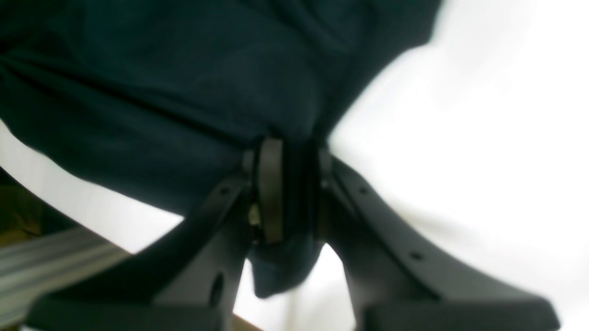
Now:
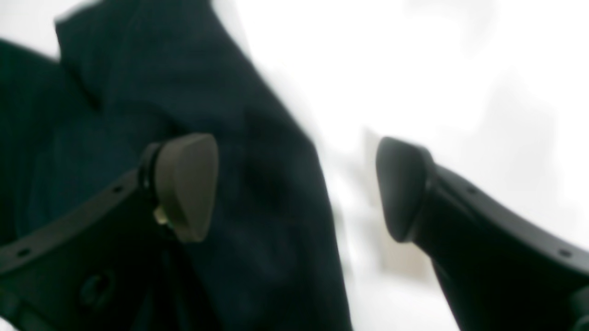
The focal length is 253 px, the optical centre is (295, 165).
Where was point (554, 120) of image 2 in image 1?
out of view
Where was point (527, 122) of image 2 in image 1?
out of view
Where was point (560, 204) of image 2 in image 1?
out of view
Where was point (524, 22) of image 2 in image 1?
out of view
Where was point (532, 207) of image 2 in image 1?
out of view
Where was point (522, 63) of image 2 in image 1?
out of view
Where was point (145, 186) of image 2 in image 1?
on the gripper
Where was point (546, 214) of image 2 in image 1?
out of view
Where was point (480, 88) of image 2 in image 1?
out of view
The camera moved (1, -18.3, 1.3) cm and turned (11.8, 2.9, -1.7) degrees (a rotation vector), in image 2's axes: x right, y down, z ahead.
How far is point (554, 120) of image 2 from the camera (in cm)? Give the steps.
In image 1: out of view, so can't triangulate
Depth by eye: about 12.7 cm
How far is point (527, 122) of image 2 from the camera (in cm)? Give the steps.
In image 1: out of view, so can't triangulate
Depth by eye: about 13.2 cm
